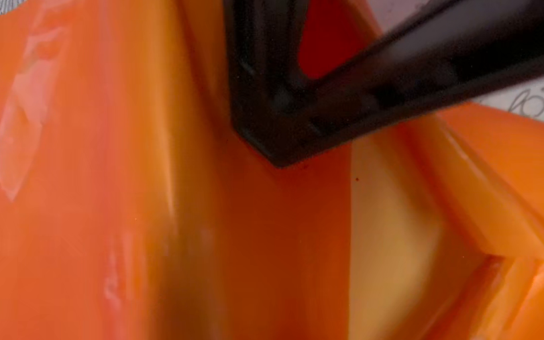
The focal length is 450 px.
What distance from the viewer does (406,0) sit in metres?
0.157

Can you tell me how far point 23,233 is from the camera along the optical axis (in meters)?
0.116

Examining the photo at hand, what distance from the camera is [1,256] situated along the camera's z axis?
12.0 cm

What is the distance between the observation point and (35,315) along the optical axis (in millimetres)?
107

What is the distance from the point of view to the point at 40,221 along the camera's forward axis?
0.368 ft

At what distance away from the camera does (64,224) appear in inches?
4.11
